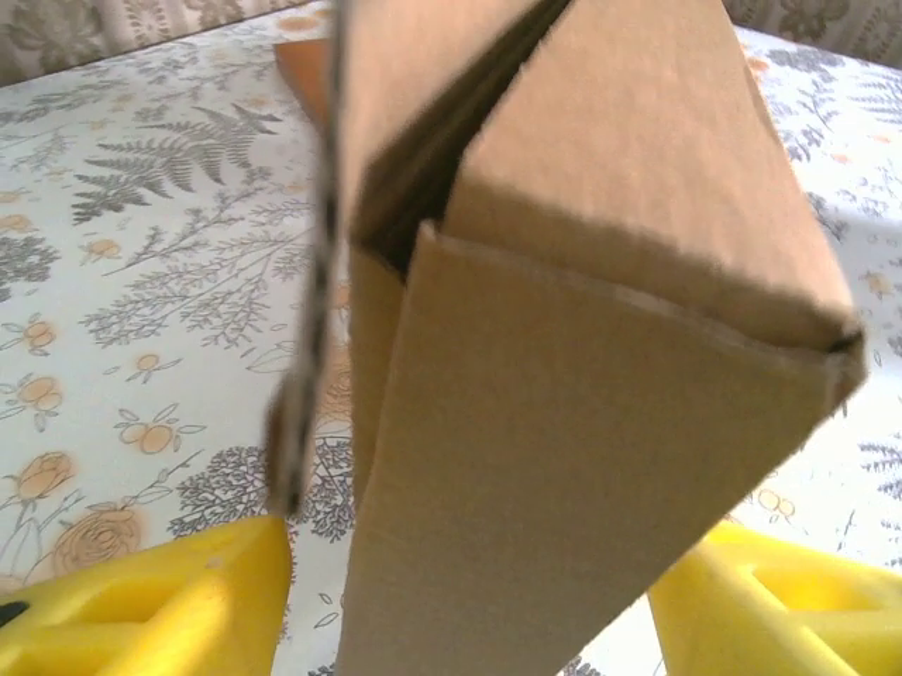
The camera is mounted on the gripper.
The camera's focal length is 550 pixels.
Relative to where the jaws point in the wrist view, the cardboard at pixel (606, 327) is 5.2 cm up.
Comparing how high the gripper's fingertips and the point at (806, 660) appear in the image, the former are higher.
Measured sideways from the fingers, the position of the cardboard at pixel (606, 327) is 1.1 cm to the right.
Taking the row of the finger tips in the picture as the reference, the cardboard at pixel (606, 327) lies above it.
